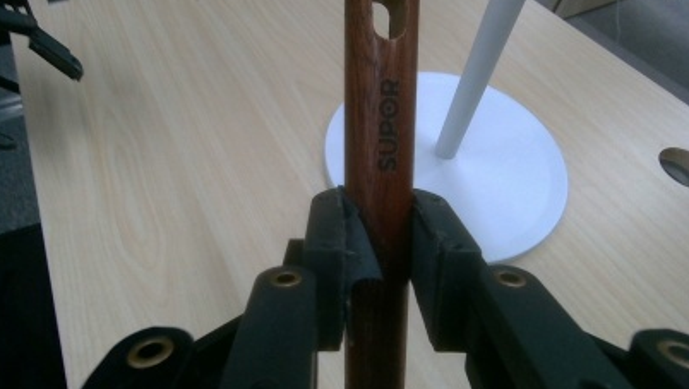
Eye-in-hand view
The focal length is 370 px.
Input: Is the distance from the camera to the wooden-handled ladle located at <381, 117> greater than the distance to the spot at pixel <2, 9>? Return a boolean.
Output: False
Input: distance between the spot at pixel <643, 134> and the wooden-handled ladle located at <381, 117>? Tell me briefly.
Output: Straight line: 0.407 meters.
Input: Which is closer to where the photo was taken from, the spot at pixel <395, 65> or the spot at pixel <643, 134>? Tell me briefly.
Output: That would be the spot at pixel <395, 65>.
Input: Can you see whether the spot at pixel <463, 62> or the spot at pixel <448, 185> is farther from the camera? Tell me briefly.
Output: The more distant is the spot at pixel <463, 62>.
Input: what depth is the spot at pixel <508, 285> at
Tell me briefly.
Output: Its depth is about 0.068 meters.
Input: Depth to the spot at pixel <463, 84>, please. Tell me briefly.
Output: It's roughly 0.266 meters from the lens.
